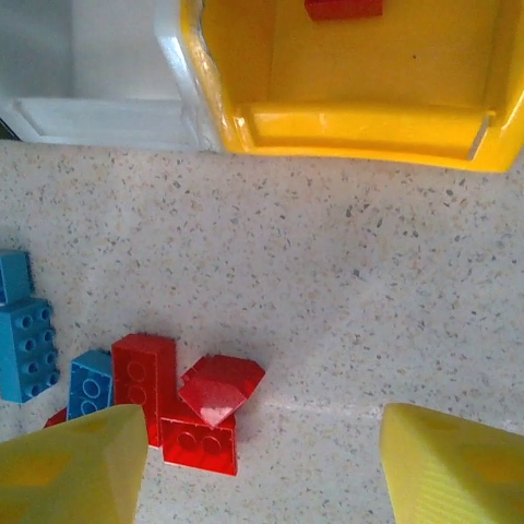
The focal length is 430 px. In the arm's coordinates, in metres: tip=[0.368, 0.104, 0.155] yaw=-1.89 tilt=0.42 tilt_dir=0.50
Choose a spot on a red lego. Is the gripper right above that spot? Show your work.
Red lego: at (192, 444)
Going straight down, the gripper lands at: (343, 285)
Error right in the image ≈ -0.082 m
Error up in the image ≈ -0.098 m
Image right, in the arm's axes = (cos(yaw), sin(yaw)) = (cos(-1.89), sin(-1.89)) = (-0.314, -0.949)
Image up, in the arm's axes = (-sin(yaw), cos(yaw)) = (0.949, -0.314)
Move = error right × image right + error up × image up = -0.082 × (-0.314, -0.949) + (-0.098) × (0.949, -0.314) = (-0.067, 0.109) m
Goal = tip + move = (0.368, 0.104) + (-0.067, 0.109) = (0.301, 0.213) m
Length of the move = √((-0.067)² + 0.109²) = 0.128 m
Lined up (within 0.02 m)? 0.128 ≥ 0.02, so no
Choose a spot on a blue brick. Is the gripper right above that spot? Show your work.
Blue brick: at (22, 333)
Going straight down, the gripper lands at: (343, 285)
Error right in the image ≈ -0.201 m
Error up in the image ≈ -0.040 m
Image right, in the arm's axes = (cos(yaw), sin(yaw)) = (cos(-1.89), sin(-1.89)) = (-0.314, -0.949)
Image up, in the arm's axes = (-sin(yaw), cos(yaw)) = (0.949, -0.314)
Move = error right × image right + error up × image up = -0.201 × (-0.314, -0.949) + (-0.040) × (0.949, -0.314) = (0.025, 0.203) m
Goal = tip + move = (0.368, 0.104) + (0.025, 0.203) = (0.393, 0.307) m
Length of the move = √(0.025² + 0.203²) = 0.205 m
Lined up (within 0.02 m)? 0.205 ≥ 0.02, so no
